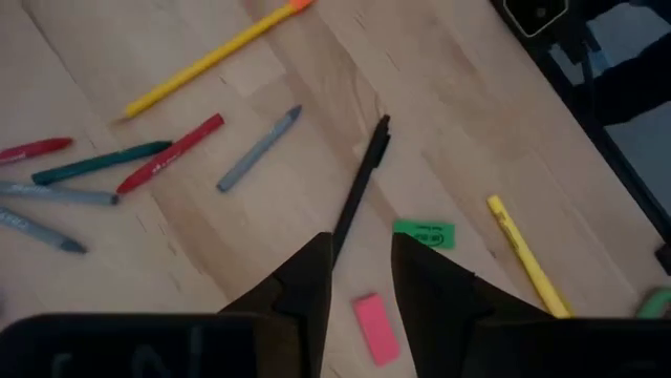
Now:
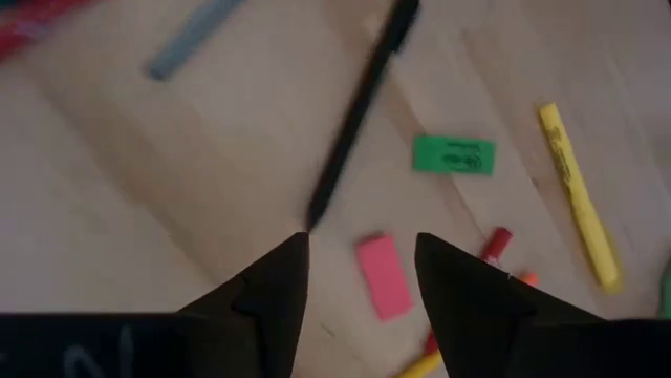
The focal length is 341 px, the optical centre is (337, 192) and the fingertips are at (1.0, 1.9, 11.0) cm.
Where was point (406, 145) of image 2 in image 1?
[387, 228]
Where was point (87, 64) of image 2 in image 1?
[184, 185]
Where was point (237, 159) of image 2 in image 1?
[271, 242]
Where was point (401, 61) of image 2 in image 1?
[379, 172]
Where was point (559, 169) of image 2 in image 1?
[510, 243]
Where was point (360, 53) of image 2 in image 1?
[351, 170]
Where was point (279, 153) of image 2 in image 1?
[298, 237]
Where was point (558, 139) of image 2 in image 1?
[503, 220]
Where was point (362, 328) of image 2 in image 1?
[361, 371]
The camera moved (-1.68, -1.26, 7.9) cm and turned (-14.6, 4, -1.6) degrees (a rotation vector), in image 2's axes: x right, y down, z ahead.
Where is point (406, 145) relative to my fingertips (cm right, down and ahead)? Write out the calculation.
Same point in image 1: (387, 228)
Lens distortion: small
With the camera's turn undone = (387, 228) rotated by (14.6, -4, 1.6) degrees = (363, 142)
Shift in x = 363 - 406 = -43 px
Pixels from centre = 363 - 337 = 26 px
Depth = (focal length * move right - pixels from centre * move ahead) / shift = (341 * (-1.68) - 26 * 7.9) / (-43) = (-572.88 - 205.4) / (-43) = -778.28 / (-43) = 18.1 cm
Right of the camera = (x - centre x) * depth / focal length = (406 - 337) * 18.1 / 341 = 3.7 cm
Down from the camera = (y - centre y) * depth / focal length = (145 - 192) * 18.1 / 341 = -2.5 cm
From the fingertips = (right, down, depth) - fingertips = (3.7, -2.5, 18.1) - (1.0, 1.9, 11.0) = (2.7, -4.4, 7.1) cm
Between the fingers? no
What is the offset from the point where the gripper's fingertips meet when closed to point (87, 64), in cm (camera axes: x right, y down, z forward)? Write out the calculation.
Same point in image 1: (184, 185)
Lens distortion: small
With the camera's turn undone = (184, 185) rotated by (14.6, -4, 1.6) degrees = (149, 89)
Shift in x = 149 - 87 = 62 px
Pixels from centre = 149 - 337 = -188 px
Depth = (focal length * move right - pixels from centre * move ahead) / shift = (341 * (-1.68) - (-188) * 7.9) / 62 = (-572.88 - (-1485.2)) / 62 = 912.32 / 62 = 14.7 cm
Right of the camera ≈ -10.9 cm
Down from the camera ≈ -5.6 cm
From the fingertips = (right, down, depth) - fingertips = (-10.9, -5.6, 14.7) - (1.0, 1.9, 11.0) = (-11.9, -7.5, 3.7) cm
Between the fingers? no
